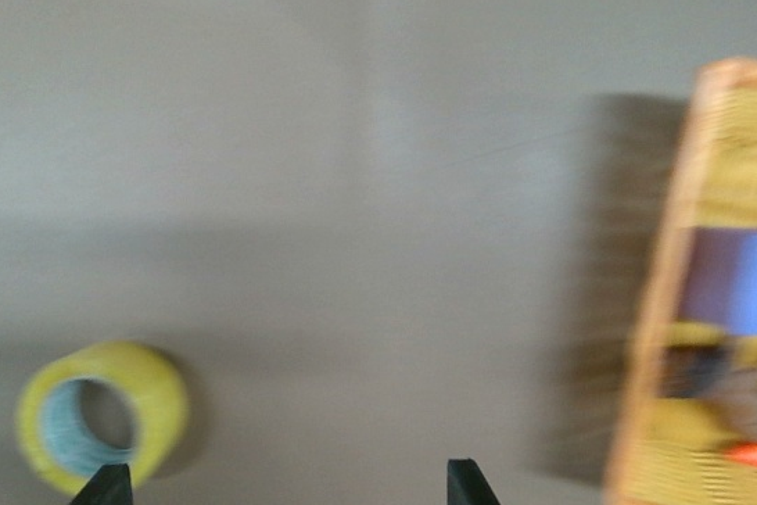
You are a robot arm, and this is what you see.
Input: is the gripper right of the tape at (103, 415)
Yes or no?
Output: Yes
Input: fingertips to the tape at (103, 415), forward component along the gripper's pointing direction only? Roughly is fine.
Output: About 26 centimeters
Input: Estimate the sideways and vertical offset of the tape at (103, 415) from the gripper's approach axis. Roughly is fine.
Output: Left 17 centimeters, down 8 centimeters
